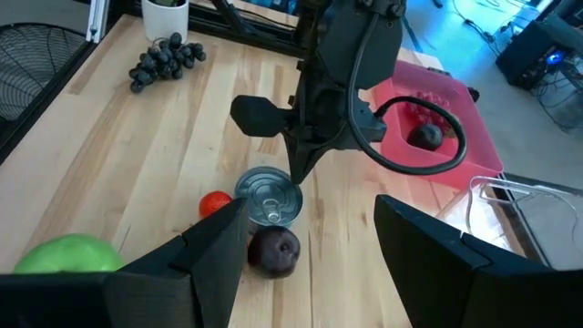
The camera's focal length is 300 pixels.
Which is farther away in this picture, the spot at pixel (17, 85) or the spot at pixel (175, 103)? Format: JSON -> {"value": "spot at pixel (17, 85)"}
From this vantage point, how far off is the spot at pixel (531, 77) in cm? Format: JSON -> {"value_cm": 295.0}
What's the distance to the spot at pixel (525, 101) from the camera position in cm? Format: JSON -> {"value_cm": 285.6}
